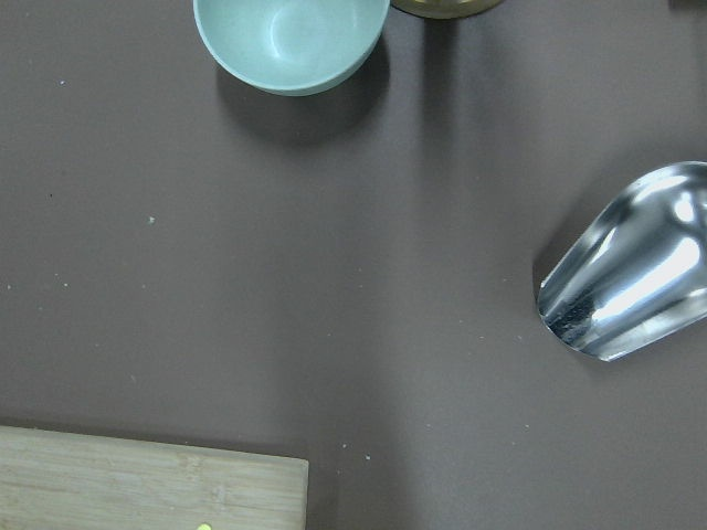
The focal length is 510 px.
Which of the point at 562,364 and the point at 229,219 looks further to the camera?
the point at 229,219

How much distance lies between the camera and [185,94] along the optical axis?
0.406m

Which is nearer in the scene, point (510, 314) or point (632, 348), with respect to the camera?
point (632, 348)

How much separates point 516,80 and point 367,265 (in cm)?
17.6

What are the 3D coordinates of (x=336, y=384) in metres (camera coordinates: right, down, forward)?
(-0.014, 0.092, 0.385)

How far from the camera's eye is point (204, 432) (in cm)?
39.5

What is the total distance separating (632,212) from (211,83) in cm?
32.3

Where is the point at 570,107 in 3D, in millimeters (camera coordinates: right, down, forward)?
(157, -114, 372)

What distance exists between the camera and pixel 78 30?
41.7cm

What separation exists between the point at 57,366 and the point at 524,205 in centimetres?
38.5

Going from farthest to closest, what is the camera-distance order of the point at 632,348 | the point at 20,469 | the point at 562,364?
the point at 20,469 → the point at 562,364 → the point at 632,348

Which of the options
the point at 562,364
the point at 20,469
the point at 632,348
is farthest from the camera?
the point at 20,469

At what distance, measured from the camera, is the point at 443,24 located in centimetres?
38.4

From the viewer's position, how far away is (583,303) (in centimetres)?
35.0

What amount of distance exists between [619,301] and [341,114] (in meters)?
0.239

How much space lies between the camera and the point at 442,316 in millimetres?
378

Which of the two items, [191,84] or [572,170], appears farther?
[191,84]

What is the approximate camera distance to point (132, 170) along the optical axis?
40.8cm

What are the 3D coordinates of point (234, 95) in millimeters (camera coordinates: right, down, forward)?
(-94, -132, 401)

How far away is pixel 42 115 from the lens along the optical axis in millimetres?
418

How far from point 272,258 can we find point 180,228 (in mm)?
78

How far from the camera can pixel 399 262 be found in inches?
15.06

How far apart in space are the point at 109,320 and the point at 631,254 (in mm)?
389
